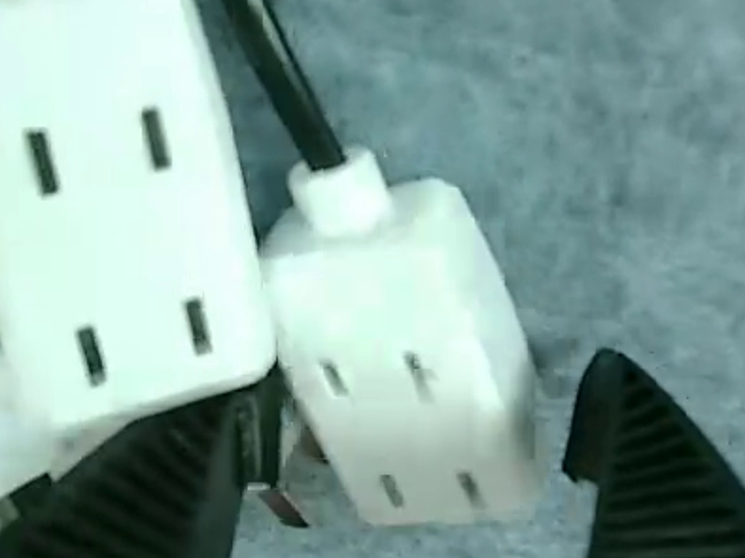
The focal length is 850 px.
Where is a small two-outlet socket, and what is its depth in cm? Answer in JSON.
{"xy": [409, 330], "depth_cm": 10.8}
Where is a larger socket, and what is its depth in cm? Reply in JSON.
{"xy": [95, 209], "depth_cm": 9.6}
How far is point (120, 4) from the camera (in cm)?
9.3
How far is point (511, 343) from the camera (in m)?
0.118
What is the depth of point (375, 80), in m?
0.113
